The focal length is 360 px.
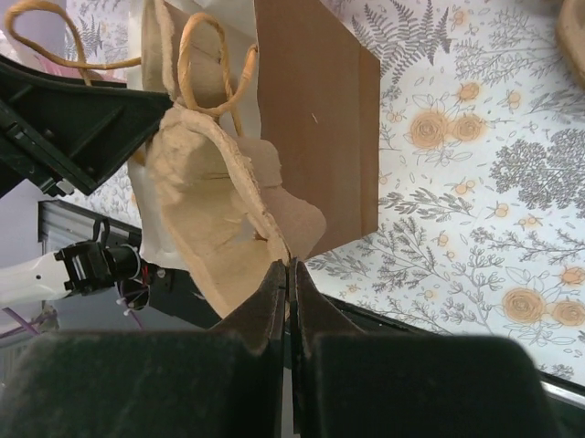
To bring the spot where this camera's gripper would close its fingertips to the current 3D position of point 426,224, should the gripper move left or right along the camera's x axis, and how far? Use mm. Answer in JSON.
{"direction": "right", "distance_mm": 160}

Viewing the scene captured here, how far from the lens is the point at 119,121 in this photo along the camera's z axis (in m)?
0.229

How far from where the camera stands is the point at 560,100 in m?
0.354

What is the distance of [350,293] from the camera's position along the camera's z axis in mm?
478

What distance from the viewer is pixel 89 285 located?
0.548 m

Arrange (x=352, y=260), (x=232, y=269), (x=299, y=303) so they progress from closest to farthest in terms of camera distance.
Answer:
(x=299, y=303) → (x=232, y=269) → (x=352, y=260)

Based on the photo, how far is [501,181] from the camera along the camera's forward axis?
38.5 cm

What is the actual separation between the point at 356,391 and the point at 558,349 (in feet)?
1.494

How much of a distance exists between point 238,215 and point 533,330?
0.358 m

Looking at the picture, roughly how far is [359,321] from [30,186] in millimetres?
762

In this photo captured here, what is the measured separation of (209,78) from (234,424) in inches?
7.13

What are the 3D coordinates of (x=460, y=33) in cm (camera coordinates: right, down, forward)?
(18.3, -20.8, 38.9)

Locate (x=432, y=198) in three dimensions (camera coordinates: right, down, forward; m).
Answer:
(0.164, -0.029, 0.419)

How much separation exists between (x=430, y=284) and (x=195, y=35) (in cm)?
36.8

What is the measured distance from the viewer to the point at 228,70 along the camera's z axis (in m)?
0.190

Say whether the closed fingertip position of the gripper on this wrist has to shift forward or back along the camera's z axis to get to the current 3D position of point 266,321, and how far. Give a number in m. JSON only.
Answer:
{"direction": "back", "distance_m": 0.065}

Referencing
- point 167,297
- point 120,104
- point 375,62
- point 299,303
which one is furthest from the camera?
point 167,297

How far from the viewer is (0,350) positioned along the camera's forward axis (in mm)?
715

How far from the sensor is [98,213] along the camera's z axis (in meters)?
0.718

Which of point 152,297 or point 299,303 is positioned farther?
point 152,297

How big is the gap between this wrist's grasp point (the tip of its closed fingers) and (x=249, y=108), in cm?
9.7

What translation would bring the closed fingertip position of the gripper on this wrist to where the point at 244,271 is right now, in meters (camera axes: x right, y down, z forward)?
(-0.026, 0.009, 0.056)

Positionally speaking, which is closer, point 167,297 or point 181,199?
point 181,199

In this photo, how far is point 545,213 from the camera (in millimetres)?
368

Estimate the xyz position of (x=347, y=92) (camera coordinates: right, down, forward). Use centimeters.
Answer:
(5.1, -12.1, 33.1)

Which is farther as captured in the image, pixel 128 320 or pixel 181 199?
pixel 128 320

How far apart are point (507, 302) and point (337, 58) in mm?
315
